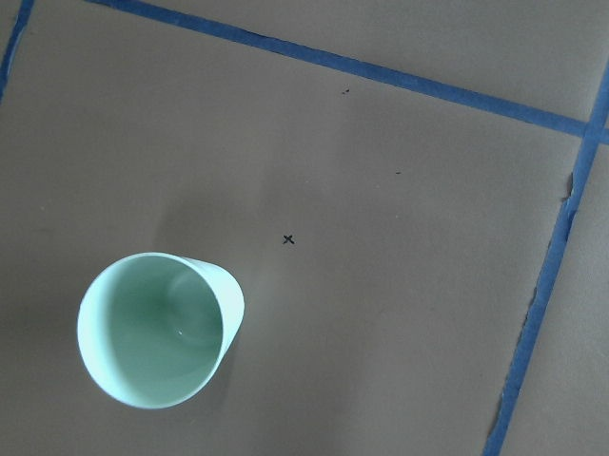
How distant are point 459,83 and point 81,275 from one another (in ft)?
0.942

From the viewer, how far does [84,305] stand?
21.9 centimetres

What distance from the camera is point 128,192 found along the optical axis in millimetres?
306

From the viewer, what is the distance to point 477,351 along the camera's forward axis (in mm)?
281

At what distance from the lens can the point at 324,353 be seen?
0.952 feet

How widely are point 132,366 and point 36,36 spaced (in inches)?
9.74

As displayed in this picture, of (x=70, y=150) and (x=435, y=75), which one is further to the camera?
(x=70, y=150)

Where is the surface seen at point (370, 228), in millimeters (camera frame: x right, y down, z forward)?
(43, 1, 290)

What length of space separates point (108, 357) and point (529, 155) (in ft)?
0.909

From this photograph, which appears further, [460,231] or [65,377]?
[65,377]

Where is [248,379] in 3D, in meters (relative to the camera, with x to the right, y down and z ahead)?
(-0.038, 0.102, 0.294)

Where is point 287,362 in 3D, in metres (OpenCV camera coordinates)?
(-0.012, 0.090, 0.292)

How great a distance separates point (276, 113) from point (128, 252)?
0.458 feet

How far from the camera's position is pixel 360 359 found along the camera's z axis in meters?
0.288

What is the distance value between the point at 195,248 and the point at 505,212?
8.10 inches

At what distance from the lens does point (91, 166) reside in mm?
309

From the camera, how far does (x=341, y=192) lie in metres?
0.292

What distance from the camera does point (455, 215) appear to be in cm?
28.5

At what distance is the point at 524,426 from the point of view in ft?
0.910

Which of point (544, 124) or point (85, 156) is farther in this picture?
point (85, 156)

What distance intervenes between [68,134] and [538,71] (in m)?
0.321
